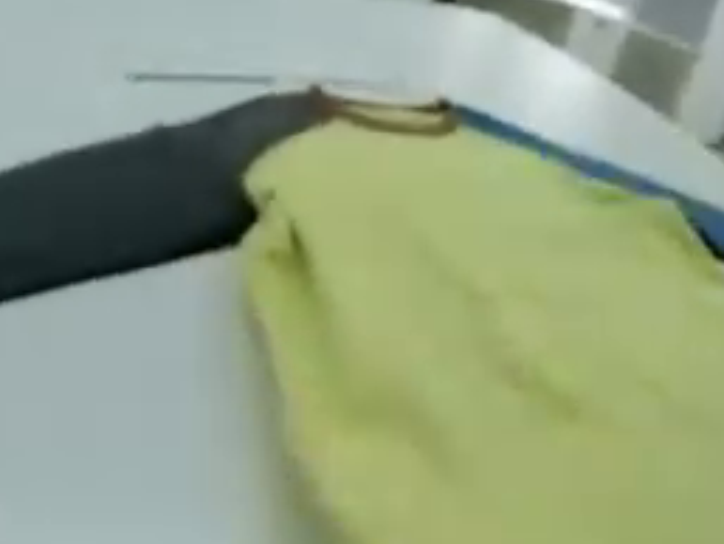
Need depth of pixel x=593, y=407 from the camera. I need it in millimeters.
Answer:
Estimated at 236mm.
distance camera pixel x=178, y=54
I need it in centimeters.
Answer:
Depth: 52.6cm.
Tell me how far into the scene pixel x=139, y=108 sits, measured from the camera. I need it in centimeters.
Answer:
Roughly 41.3cm from the viewpoint.
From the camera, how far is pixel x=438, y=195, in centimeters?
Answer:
About 36.8cm.
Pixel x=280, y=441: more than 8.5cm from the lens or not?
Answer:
Yes
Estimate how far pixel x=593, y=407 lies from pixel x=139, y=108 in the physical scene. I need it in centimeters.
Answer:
roughly 36.6cm
